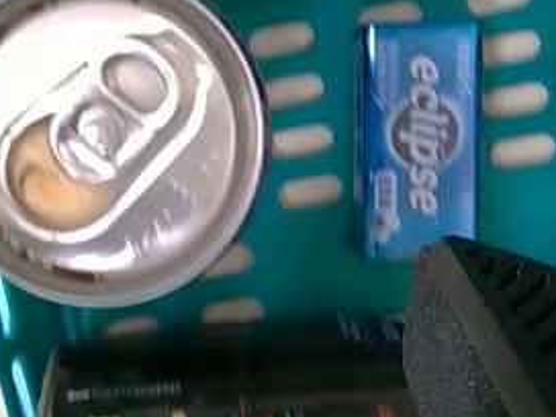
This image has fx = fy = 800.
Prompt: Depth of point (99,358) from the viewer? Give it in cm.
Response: Approximately 23.6cm.

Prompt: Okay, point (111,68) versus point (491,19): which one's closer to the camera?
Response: Point (111,68).

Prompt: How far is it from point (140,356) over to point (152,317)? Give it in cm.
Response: Approximately 4.5cm.

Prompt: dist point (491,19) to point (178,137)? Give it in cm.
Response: Approximately 17.7cm.

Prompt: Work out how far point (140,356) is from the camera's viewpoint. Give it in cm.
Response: Approximately 23.4cm.

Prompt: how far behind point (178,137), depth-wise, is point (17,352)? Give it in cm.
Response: Approximately 12.5cm.

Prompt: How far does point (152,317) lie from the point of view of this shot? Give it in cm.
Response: Approximately 27.9cm.

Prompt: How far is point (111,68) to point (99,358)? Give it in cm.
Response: Approximately 13.1cm.

